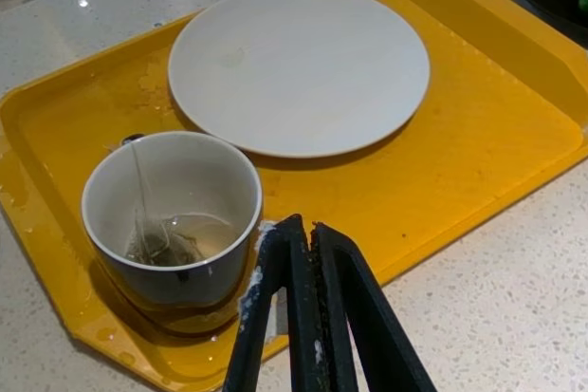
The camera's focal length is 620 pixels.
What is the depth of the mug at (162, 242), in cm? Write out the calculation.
Physical size ≈ 10.0 cm
Edge pixels: (146, 315), (189, 131)
Size in pixels = √((189 − 146)² + (315 − 131)²) = 189 px
Distance from the camera = focal length × physical size ÷ size in pixels = 620 × 10.0 ÷ 189 = 32.8 cm
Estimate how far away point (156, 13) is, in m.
0.549
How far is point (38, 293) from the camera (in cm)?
39.2
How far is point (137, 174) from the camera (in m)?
0.337
